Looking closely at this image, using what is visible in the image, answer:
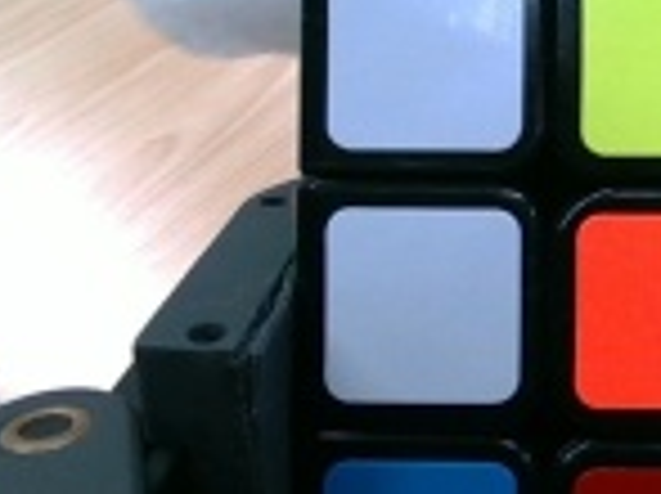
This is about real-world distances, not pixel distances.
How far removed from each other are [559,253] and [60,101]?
0.991 ft

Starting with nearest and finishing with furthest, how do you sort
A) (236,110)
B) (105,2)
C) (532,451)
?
(532,451) < (236,110) < (105,2)

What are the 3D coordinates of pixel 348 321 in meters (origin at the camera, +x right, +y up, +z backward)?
(0.002, -0.006, -0.079)

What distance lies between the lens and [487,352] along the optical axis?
0.076m

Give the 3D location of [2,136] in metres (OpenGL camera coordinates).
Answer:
(-0.103, 0.036, -0.344)

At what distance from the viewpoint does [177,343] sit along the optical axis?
0.239 feet

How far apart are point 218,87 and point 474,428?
26.8 centimetres

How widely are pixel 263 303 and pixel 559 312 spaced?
0.023 metres

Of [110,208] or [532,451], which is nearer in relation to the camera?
[532,451]

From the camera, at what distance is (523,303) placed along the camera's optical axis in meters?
0.075

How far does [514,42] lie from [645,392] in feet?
0.095

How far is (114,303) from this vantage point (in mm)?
259

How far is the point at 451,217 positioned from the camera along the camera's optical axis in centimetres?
7.6

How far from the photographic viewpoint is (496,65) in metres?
0.075

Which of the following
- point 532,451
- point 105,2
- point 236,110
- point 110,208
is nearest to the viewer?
point 532,451

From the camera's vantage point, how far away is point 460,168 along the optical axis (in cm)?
7.7

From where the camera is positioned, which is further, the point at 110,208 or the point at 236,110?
the point at 236,110

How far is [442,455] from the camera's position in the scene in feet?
0.250

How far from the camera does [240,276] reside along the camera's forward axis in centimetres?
8.3

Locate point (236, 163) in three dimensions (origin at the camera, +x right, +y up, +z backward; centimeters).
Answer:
(-2.5, 2.4, -29.4)
